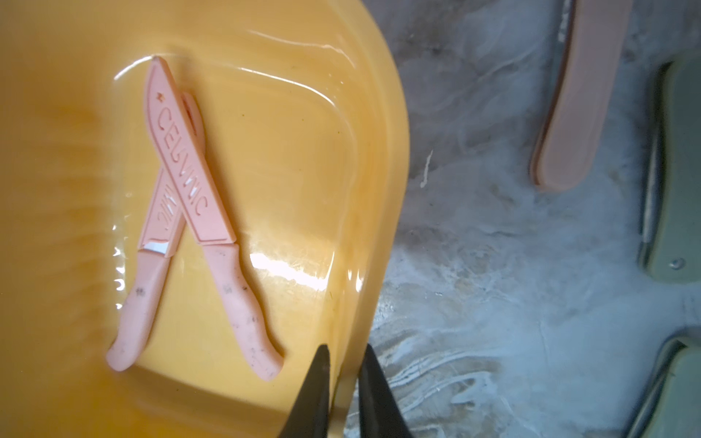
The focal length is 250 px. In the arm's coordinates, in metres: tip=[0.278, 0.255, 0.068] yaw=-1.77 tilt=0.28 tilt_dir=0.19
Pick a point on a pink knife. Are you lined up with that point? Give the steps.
Pink knife: at (171, 131)
Spot straight below the gripper: (347, 358)
Offset right in the image ≈ -0.090 m
Offset up in the image ≈ 0.083 m
Image right, in the arm's axes = (cos(yaw), sin(yaw)) = (cos(-1.77), sin(-1.77)) = (-0.198, -0.980)
Image up, in the arm's axes = (-sin(yaw), cos(yaw)) = (0.980, -0.198)
Move = offset right × image right + offset up × image up = -0.090 × (-0.198, -0.980) + 0.083 × (0.980, -0.198) = (0.099, 0.072) m
Goal = tip + move = (0.278, 0.255) + (0.099, 0.072) = (0.377, 0.327) m
Distance to move = √(0.099² + 0.072²) = 0.122 m
Lined up (within 0.02 m)? 0.122 ≥ 0.02, so no
